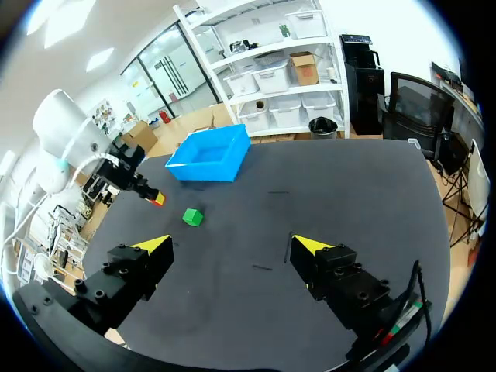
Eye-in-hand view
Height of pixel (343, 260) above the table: 0.19m
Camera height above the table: 0.27m
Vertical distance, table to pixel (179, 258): 0.00m
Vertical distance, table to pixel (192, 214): 0.03m
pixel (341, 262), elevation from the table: 0.19m
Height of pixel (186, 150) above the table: 0.04m
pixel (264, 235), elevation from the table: 0.00m
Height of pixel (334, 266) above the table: 0.19m
